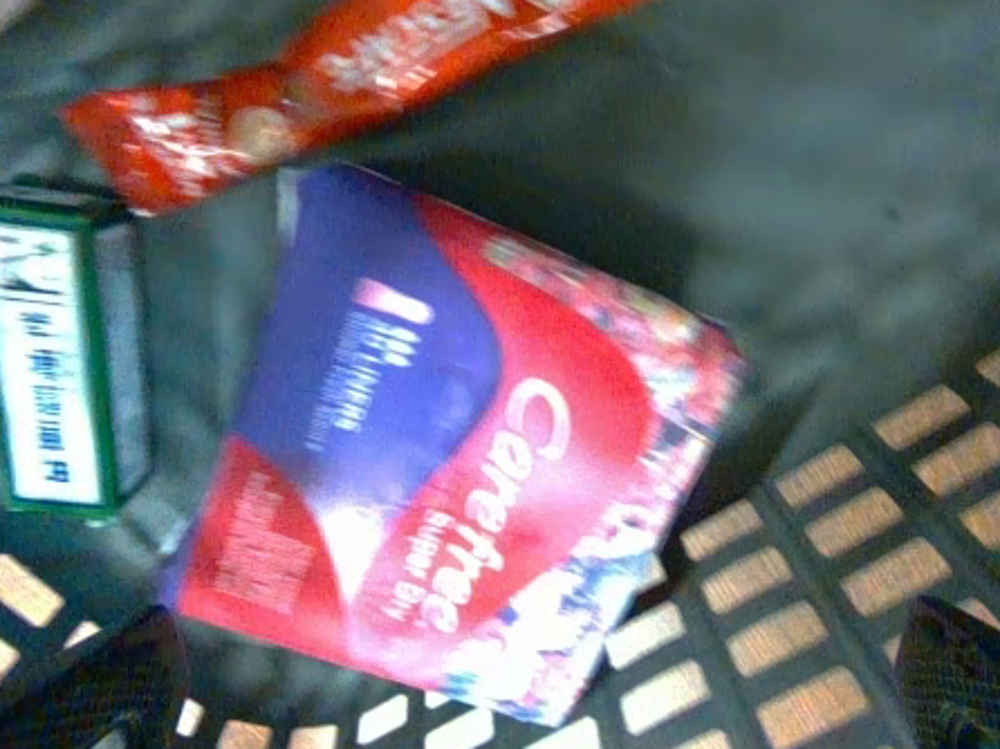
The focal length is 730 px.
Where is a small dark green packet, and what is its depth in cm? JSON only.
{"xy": [48, 234], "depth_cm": 18.9}
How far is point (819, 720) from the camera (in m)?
0.180
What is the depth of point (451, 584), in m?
0.195
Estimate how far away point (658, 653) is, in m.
0.221
